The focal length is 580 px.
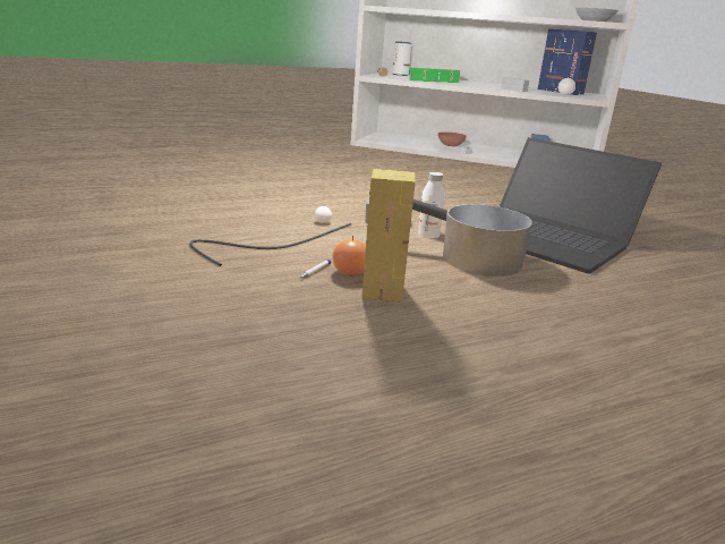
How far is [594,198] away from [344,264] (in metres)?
0.700

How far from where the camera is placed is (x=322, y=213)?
52.73 inches

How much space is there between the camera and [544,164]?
1494mm

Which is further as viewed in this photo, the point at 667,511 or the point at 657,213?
the point at 657,213

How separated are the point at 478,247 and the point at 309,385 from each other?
506 millimetres

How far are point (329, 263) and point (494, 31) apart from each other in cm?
149.4

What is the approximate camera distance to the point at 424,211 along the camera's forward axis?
120.5cm

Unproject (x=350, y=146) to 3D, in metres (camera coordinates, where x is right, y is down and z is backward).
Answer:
(-0.044, -0.474, -2.212)

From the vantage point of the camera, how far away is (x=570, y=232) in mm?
1389

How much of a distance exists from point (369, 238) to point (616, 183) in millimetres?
740

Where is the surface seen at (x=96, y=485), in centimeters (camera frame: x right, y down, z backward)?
(-26.3, 21.1, -57.9)

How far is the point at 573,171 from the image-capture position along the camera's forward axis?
1448 mm

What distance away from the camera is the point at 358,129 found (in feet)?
7.352

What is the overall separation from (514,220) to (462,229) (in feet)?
0.544

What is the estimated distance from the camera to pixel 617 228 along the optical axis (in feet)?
4.462

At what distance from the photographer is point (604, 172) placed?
1407 millimetres

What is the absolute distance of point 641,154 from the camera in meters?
2.493

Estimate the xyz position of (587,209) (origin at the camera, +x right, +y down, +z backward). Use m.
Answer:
(0.542, -0.152, -1.408)

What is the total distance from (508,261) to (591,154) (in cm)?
48.6
